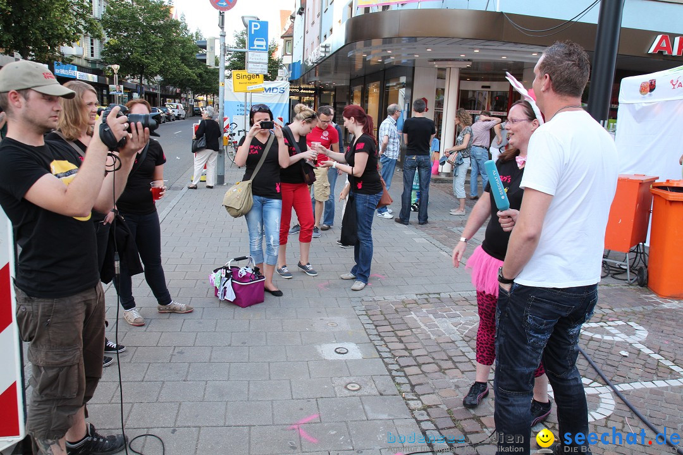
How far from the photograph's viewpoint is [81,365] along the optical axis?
244 centimetres

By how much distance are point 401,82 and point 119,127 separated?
14898 millimetres

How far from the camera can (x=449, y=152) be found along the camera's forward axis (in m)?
10.0

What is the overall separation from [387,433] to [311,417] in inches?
19.0

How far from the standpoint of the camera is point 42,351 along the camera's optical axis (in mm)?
2303

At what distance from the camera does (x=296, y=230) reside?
7961 mm

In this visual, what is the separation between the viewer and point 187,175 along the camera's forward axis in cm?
1473

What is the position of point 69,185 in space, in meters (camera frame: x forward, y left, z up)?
(2.13, 1.17, 0.18)

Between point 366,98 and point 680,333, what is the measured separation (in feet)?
59.3

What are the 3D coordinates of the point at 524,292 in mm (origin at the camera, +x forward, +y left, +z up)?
(2297, -847, -300)

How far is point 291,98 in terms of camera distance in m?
38.4

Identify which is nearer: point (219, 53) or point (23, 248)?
point (23, 248)

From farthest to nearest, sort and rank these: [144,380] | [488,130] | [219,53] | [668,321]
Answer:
1. [219,53]
2. [488,130]
3. [668,321]
4. [144,380]

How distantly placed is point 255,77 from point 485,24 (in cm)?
554

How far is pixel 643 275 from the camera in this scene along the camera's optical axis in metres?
5.85

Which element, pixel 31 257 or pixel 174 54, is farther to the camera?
pixel 174 54

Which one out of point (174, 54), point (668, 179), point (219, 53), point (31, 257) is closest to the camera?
point (31, 257)

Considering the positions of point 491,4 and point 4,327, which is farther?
point 491,4

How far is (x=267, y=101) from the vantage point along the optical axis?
15055mm

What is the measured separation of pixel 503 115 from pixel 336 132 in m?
9.76

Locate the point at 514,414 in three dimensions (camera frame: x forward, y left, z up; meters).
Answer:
(2.37, -0.83, -0.90)

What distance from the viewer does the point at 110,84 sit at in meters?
51.2

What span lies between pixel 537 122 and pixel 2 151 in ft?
8.99
